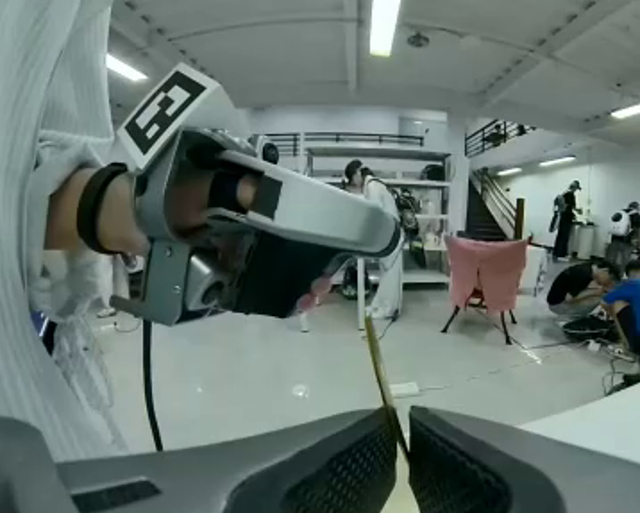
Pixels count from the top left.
Depth of the point at (269, 360) from the viewer? No need to be exact. Reply in plain English.
Estimated at 2.0 meters.

Depth of the point at (528, 304) from the viewer? No need to be exact. Reply in plain English.
Estimated at 2.5 meters.

Depth of the point at (471, 290) from the viewer? No need to be exact. Reply in plain English.
Estimated at 1.9 meters.

Depth of the point at (589, 90) from the viewer? No need to be exact. Reply in plain English.
Estimated at 2.1 meters.

Depth of the point at (244, 331) from the viewer? No need to be exact. Reply in plain English.
Estimated at 2.6 meters.

Depth of the point at (272, 345) from the viewer? No need to be exact. Reply in plain English.
Estimated at 2.3 meters.

how about the point at (340, 86), is it farther than 1.7 meters from the camera
Write 1 for yes and 0 for no.
1

dist the point at (471, 290) to the point at (340, 86)? No need to be exact. Reply in plain English.
Around 3.6 meters.

